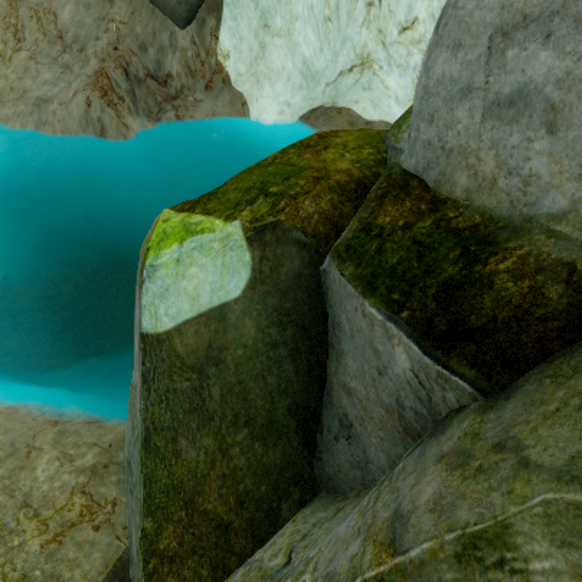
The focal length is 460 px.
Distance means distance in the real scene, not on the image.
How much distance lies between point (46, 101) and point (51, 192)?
3.44 meters

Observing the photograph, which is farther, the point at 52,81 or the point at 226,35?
the point at 226,35

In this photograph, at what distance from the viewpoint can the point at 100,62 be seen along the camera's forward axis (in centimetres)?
1695

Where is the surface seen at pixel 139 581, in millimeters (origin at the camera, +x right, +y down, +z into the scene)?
(-1962, 3699, 5980)

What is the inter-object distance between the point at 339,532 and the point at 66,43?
68.4ft

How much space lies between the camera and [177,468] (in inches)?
228

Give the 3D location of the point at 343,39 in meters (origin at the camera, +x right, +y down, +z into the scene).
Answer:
(2.19, -10.70, 19.23)

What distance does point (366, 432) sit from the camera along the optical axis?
4.34 m

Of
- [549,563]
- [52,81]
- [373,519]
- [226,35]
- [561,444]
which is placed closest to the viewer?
[549,563]

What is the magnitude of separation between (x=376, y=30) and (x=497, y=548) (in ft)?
70.0

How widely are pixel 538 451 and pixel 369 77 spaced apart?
1967 centimetres

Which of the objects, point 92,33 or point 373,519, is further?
point 92,33

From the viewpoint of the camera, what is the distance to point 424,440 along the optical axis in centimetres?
311

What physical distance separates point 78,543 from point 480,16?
8.77m

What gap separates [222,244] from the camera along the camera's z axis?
5161 mm

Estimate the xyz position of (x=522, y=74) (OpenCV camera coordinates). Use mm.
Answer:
(1730, -1640, 3493)

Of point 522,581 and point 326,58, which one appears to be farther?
point 326,58

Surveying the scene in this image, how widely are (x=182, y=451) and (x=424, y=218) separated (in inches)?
157

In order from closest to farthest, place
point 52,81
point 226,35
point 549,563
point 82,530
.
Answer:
1. point 549,563
2. point 82,530
3. point 52,81
4. point 226,35

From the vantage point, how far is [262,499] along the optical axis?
5601mm

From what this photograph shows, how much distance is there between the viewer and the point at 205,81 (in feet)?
61.9

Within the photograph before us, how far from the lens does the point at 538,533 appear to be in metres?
1.89

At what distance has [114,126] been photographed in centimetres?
1673
